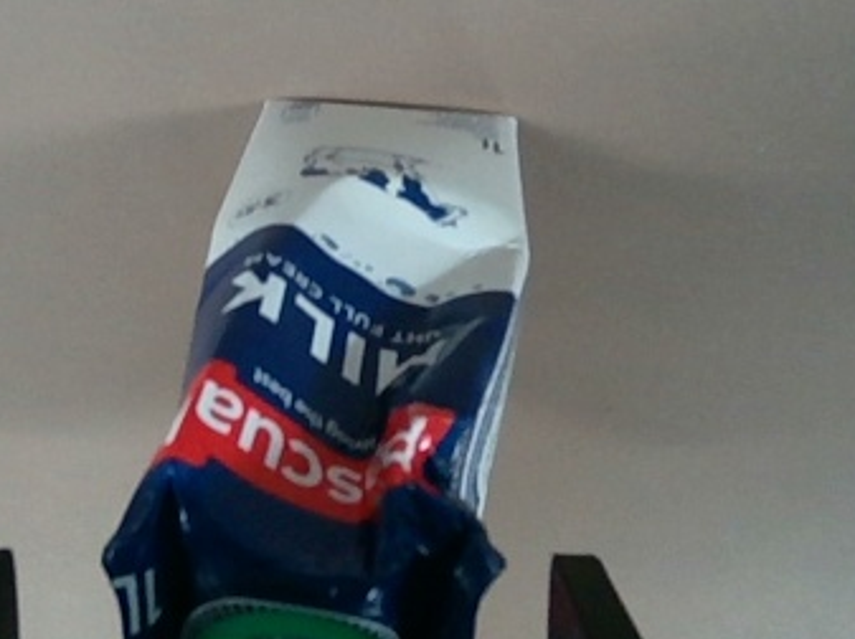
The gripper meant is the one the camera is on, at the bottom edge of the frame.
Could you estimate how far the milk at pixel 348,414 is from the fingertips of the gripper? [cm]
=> ~3.7 centimetres
